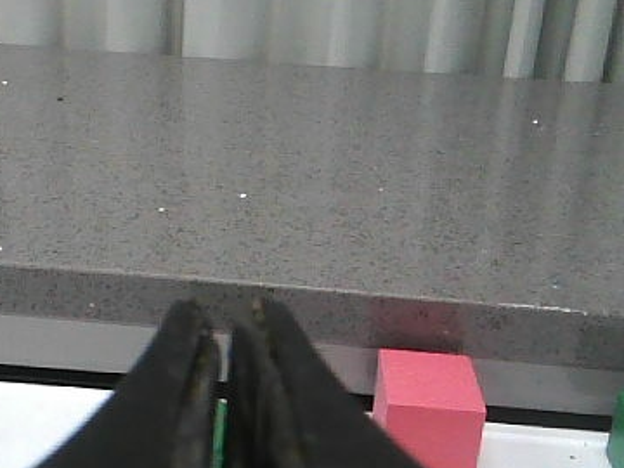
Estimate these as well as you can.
1. Depth comparison between the spot at (491, 21) and the spot at (481, 285): which is farther? Reply in plain English.
The spot at (491, 21), by depth.
2. Depth comparison between the spot at (519, 52) and the spot at (461, 430): which is farther? Reply in plain English.
The spot at (519, 52), by depth.
3. How far does the camera sit from the spot at (597, 432) in m? Reply in plain English.
I'd say 0.630 metres.
4. What's the depth of the spot at (546, 285) in this frame in m? Reply in plain English.
Looks like 0.618 metres.
5. If you stretched a string from the spot at (481, 285) straight to the spot at (597, 432), how long would it be in m? Reply in plain English.
I'd say 0.132 metres.
6. Camera distance of the spot at (47, 222) in m? Reply in plain English.
Approximately 0.647 metres.
7. How far is the spot at (519, 52) located from the spot at (47, 222) in m? Reply in plain English.
approx 0.738 metres
